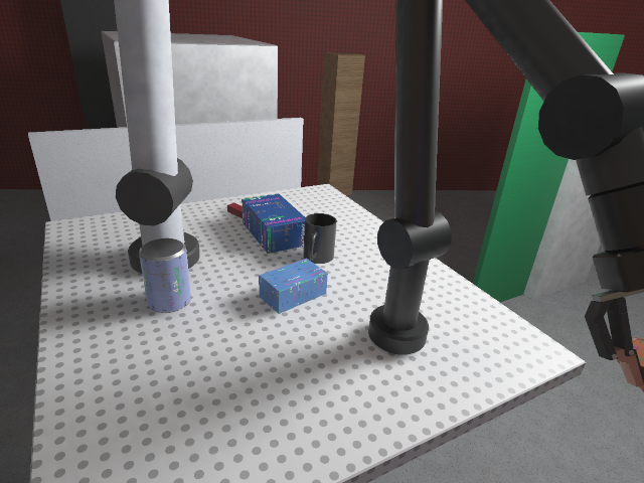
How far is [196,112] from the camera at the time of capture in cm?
173.1

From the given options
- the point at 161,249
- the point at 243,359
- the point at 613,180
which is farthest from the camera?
the point at 161,249

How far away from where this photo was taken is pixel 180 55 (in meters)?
1.614

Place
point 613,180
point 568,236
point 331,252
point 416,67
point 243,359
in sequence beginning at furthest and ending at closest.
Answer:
point 568,236, point 331,252, point 243,359, point 416,67, point 613,180

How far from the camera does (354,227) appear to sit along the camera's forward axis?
3.512 feet

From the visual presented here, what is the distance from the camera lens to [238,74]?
1.745m

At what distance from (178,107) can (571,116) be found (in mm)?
1581

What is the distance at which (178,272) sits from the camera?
0.708m

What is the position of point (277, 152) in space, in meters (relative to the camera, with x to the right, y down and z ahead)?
(-0.151, -0.300, 1.448)

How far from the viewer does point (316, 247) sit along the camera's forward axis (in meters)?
0.889

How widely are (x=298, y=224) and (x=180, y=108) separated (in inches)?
40.80

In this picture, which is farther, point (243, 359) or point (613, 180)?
point (243, 359)

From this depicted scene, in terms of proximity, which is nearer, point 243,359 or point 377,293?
point 243,359

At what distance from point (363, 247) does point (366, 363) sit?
1.228ft

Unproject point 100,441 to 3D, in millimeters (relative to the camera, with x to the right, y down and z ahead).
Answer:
(-266, 239, 514)

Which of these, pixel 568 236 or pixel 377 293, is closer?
pixel 377 293

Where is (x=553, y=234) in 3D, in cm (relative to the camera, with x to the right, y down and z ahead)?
(115.3, -3.3, 213.4)

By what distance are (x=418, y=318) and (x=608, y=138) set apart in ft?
1.344

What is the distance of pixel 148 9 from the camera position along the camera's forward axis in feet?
2.115

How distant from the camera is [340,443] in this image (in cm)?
53.0

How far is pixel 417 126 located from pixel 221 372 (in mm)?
436

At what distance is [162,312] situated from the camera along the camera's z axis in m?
0.729

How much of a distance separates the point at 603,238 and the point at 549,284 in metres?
2.172
